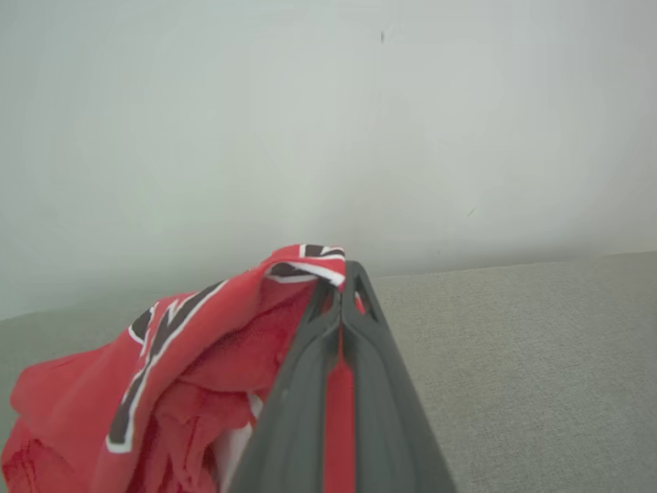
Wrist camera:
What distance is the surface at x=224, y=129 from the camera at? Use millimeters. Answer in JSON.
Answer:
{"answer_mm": 369}
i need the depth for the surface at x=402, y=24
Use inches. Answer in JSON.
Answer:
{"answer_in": 12.7}
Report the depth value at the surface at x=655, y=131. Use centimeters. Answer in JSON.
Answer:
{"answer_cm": 45.2}
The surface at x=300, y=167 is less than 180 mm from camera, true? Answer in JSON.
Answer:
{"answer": false}
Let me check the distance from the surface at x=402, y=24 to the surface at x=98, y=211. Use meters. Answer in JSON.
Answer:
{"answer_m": 0.413}
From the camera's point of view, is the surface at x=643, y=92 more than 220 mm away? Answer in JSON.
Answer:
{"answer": true}
